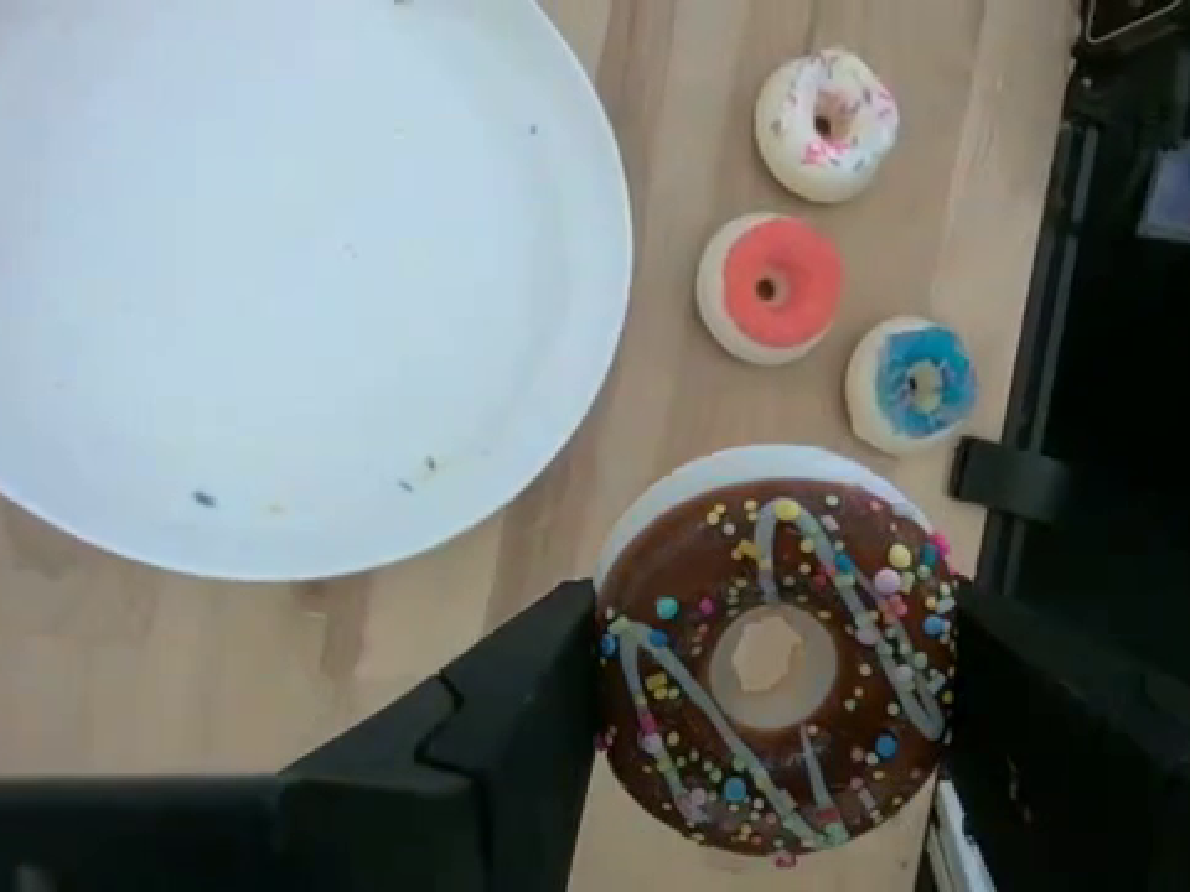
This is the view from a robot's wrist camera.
<question>Could you tell me whether the tiny white donut at 829,107 would fit into a gap 3 centimeters wide? Yes or no?</question>
<answer>no</answer>
<question>Estimate the distance between the camera and the tiny brown donut at 779,756. Report lengths in cm. Tell me briefly.</question>
<answer>Maybe 9.6 centimeters.</answer>
<question>Which has the larger depth value, the white plate at 256,246 or the tiny white donut at 829,107? Tell me briefly.</question>
<answer>The tiny white donut sits farther back.</answer>
